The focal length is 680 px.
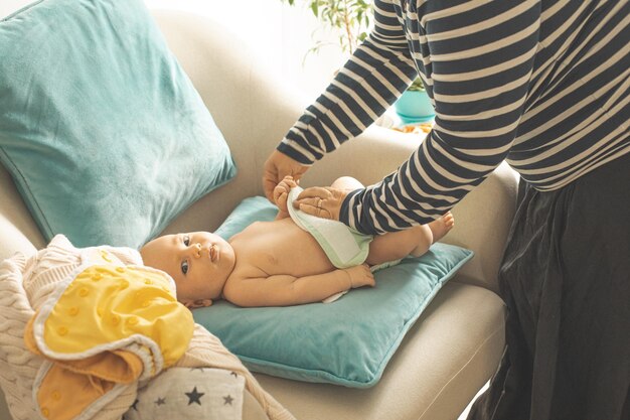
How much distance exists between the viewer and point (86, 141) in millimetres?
1260

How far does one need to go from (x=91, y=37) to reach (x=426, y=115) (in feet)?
4.24

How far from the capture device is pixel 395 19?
1191mm

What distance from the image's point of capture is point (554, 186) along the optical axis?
108 centimetres

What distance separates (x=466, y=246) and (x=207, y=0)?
1.27 metres

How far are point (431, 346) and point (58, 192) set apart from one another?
741 millimetres

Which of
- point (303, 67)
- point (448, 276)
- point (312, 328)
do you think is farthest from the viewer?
point (303, 67)

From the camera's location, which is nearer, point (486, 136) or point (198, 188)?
point (486, 136)

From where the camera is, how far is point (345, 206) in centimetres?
124

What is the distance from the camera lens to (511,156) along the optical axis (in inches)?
43.1

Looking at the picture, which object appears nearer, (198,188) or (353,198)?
(353,198)

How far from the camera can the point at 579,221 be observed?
3.46 ft

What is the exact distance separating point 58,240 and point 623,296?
899 millimetres

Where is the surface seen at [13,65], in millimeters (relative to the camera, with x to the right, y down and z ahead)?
(-527, -251, 1181)

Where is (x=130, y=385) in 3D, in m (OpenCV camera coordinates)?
(-0.26, 0.24, 0.94)

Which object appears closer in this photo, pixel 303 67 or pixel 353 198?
pixel 353 198

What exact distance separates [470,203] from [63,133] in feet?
2.76

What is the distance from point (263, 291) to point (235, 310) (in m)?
0.06

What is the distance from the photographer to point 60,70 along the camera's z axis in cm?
125

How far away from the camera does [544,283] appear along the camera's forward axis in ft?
3.68

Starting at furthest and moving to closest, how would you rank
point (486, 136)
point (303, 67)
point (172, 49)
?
1. point (303, 67)
2. point (172, 49)
3. point (486, 136)

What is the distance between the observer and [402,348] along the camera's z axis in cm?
126

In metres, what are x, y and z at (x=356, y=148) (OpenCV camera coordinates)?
(0.10, -0.15, 1.62)
